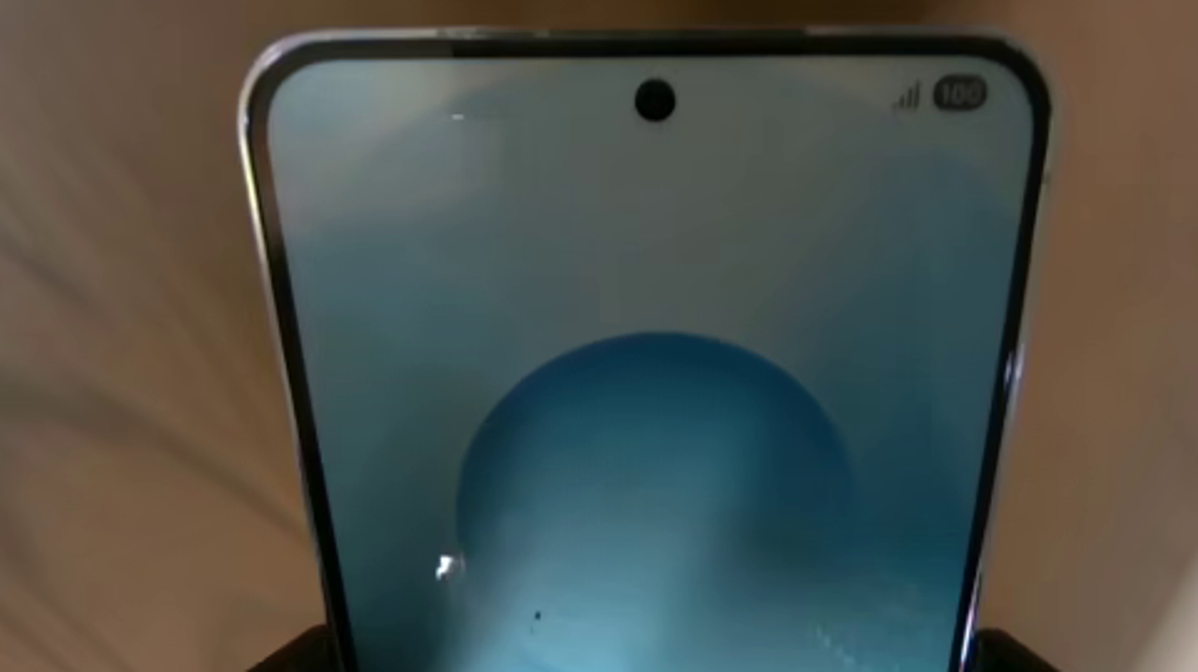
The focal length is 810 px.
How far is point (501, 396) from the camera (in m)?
0.077
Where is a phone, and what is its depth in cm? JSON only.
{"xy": [643, 252], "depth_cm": 7.3}
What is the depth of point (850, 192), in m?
0.072
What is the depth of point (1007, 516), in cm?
42.9
